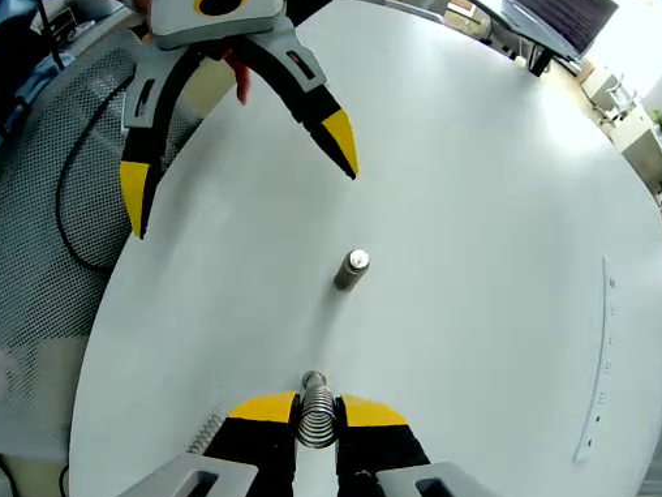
In terms of distance to the camera, which is greater: pixel [381, 107] or pixel [243, 187]? Tell me briefly. -> Pixel [381, 107], I'd say.
Depth of pixel [450, 187] from the viewer? Tell me briefly. -> 26.0 cm, roughly.
Camera-to-pixel [129, 348] range? Answer in a sentence. -> Its depth is about 17.7 cm.
What depth does the camera see pixel [388, 158] at? Tell me briefly. -> 26.3 cm.
Give me the range from the camera to pixel [501, 354]. Tell me briefly. -> Estimated at 20.7 cm.
How far from pixel [381, 107] is pixel [450, 187]? Tell me briefly. -> Estimated: 12.3 cm.
Estimate how far from the lens pixel [254, 129] is. Answer in a sentence. -> It's about 26.1 cm away.
